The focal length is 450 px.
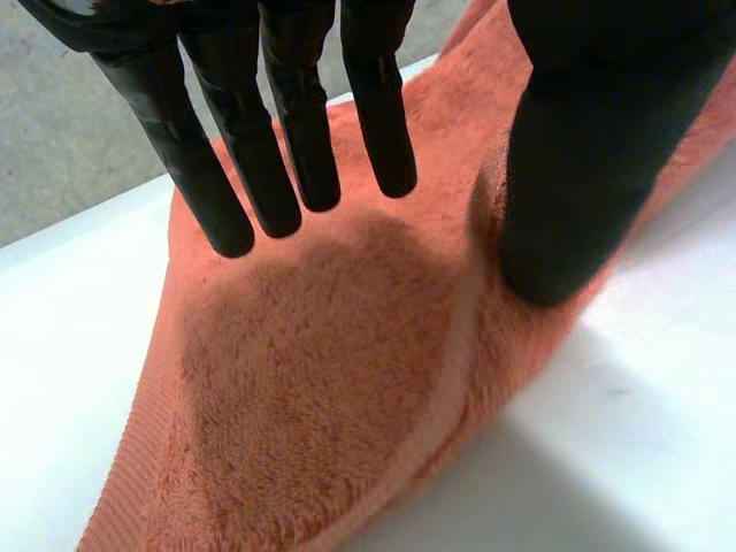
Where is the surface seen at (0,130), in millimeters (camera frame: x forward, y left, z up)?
(478, 393, 160)

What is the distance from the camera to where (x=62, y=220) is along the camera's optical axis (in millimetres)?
529

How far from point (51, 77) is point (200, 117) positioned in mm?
154

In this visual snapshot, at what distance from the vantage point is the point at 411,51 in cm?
64.0

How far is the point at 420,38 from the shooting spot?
0.64m

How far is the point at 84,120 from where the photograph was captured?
506 mm

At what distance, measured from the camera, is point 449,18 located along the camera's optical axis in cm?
64.6

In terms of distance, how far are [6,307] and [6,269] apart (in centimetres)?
8.7

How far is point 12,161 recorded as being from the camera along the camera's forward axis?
49.1 centimetres

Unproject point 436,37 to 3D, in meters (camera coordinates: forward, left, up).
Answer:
(0.648, -0.097, 0.351)

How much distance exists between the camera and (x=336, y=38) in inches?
23.27

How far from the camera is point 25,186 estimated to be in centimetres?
50.4
